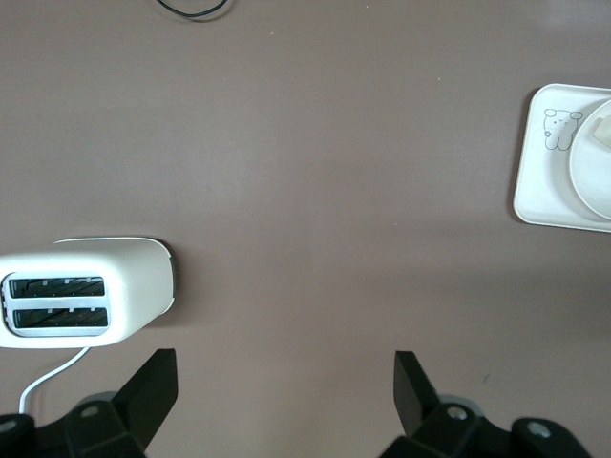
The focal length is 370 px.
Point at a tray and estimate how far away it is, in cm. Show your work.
Location: (546, 199)
Edge pixels: (561, 226), (575, 85)
Size in pixels = √((575 − 561)² + (226 − 85)²) = 142 px
True size ≈ 22.3 cm
Distance from the camera = focal length × true size ÷ size in pixels = 370 × 22.3 ÷ 142 = 58.1 cm
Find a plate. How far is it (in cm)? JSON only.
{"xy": [590, 156], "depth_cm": 59.1}
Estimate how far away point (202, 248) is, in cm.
62.9
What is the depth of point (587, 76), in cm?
58.2
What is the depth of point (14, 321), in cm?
50.5
